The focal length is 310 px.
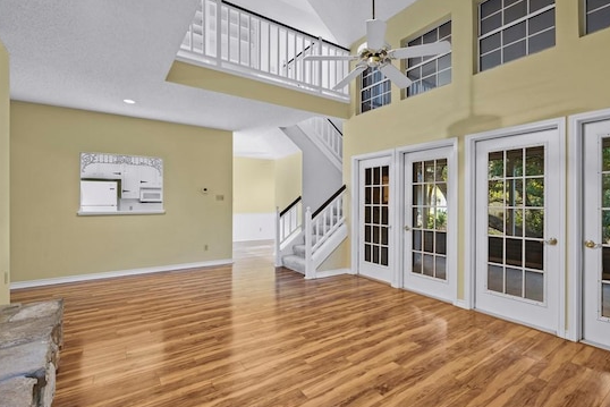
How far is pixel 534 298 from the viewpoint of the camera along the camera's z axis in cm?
310

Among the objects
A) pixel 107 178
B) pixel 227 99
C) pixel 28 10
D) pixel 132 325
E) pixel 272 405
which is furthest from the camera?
pixel 107 178

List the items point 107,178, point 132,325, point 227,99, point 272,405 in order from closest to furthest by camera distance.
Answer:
1. point 272,405
2. point 132,325
3. point 227,99
4. point 107,178

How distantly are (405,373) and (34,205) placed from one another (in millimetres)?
5329

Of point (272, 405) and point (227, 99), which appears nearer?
point (272, 405)

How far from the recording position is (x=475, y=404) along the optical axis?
1.92 meters

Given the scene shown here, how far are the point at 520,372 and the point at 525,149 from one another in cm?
210

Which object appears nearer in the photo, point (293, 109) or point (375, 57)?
point (375, 57)

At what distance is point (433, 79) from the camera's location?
417cm

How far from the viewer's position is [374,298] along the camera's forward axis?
3.96 meters

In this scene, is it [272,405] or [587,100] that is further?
[587,100]

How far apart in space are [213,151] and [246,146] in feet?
6.92

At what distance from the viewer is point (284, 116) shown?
5.20m

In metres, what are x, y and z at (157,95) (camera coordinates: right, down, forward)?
(-1.99, -1.45, 4.20)

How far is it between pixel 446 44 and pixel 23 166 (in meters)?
5.56

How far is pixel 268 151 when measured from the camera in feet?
27.1

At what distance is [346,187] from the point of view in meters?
5.34

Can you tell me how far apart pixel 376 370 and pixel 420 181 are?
2.72 m

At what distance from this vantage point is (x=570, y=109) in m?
2.82

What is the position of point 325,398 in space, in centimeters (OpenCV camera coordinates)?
(13, 123, 197)

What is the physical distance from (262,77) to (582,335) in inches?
178

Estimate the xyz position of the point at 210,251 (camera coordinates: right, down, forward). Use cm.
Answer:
(-181, 91, 599)

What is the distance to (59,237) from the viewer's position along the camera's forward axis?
4713 millimetres
